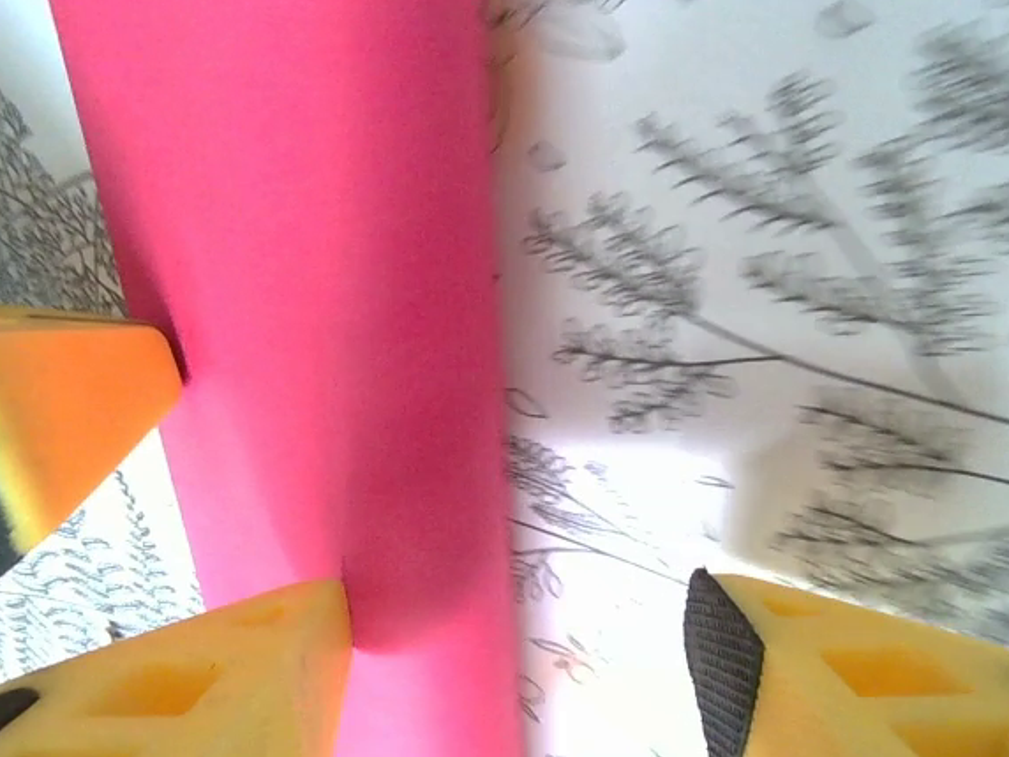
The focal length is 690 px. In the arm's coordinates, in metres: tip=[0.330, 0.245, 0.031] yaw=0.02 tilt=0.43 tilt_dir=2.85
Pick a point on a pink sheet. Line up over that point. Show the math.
Pink sheet: at (298, 272)
Going straight down, the gripper lands at: (571, 530)
Offset right in the picture ~ -0.042 m
Offset up in the picture ~ 0.040 m
Picture right, in the arm's axes = (cos(yaw), sin(yaw)) = (cos(0.02), sin(0.02)) = (1.000, 0.020)
Picture up, in the arm's axes = (-sin(yaw), cos(yaw)) = (-0.020, 1.000)
Move = offset right * picture right + offset up * picture up = -0.042 * (1.000, 0.020) + 0.040 * (-0.020, 1.000) = (-0.043, 0.039) m
Target = tip + move = (0.330, 0.245) + (-0.043, 0.039) = (0.287, 0.284) m
Distance to move = sqrt((-0.043)**2 + 0.039**2) = 0.058 m
Lined up before the move (within 0.02 m)? 0.058 >= 0.02, so no
